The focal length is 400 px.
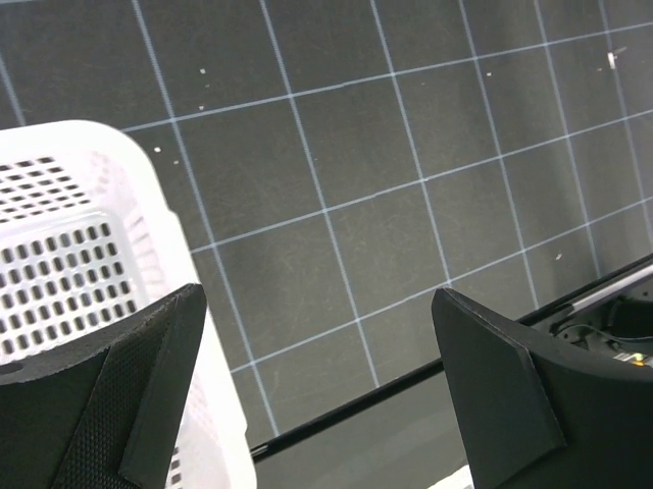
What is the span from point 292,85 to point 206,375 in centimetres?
25.8

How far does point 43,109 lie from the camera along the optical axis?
0.978 feet

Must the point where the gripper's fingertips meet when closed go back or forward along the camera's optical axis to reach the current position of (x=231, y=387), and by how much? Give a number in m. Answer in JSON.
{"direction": "forward", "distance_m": 0.092}

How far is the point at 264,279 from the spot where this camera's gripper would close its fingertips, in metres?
0.211

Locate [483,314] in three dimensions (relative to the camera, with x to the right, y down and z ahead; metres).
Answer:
(0.043, 0.018, 0.109)

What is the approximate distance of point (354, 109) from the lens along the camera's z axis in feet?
1.248

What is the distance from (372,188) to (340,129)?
0.209 feet

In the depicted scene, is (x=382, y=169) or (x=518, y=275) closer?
(x=382, y=169)

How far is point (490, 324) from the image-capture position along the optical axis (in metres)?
0.102

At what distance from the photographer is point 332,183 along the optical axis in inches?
14.69

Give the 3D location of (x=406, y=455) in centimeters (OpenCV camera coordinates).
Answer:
(7.8, 20.7, 39.3)

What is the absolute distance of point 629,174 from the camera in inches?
19.79

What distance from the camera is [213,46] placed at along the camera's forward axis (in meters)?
0.338

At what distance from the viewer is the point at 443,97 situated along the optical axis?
0.413 metres

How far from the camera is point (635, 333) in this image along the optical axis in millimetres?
443

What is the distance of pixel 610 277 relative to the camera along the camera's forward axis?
1.614 ft

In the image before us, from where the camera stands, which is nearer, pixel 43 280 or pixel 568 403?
pixel 568 403

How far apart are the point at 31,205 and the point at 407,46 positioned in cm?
35.5

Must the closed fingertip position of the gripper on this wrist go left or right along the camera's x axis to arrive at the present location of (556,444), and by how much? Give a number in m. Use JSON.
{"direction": "right", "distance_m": 0.045}

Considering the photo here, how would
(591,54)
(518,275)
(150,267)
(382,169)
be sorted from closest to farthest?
(150,267), (382,169), (518,275), (591,54)

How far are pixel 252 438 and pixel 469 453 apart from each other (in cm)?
28.0

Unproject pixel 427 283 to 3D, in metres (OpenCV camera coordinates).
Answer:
(0.101, 0.038, 0.407)

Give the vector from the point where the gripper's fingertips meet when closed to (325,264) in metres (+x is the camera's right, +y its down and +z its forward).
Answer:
(0.002, -0.002, 0.222)

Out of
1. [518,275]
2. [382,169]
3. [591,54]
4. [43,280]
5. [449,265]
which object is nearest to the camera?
[43,280]

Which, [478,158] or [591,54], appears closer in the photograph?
[478,158]

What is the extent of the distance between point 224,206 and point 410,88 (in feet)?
0.720
